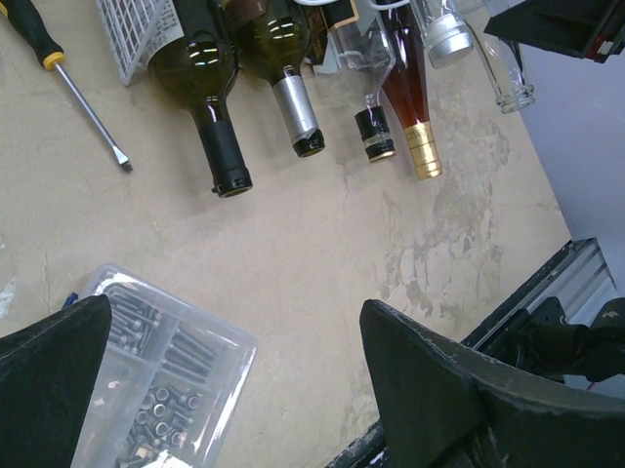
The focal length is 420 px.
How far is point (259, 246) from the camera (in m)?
0.396
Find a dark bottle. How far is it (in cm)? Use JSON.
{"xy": [403, 87], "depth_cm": 47.7}
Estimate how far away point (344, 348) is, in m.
0.421
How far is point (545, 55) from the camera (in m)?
0.679
